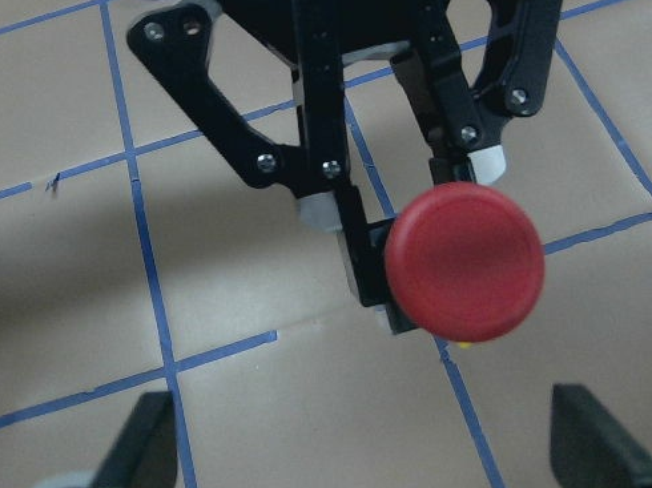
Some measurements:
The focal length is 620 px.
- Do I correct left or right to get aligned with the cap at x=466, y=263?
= right
